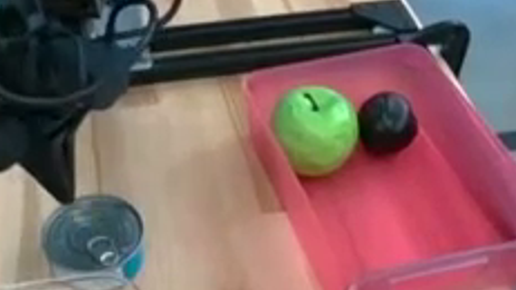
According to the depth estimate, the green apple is 640 mm from the camera.
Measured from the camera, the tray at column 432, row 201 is 666 mm away.
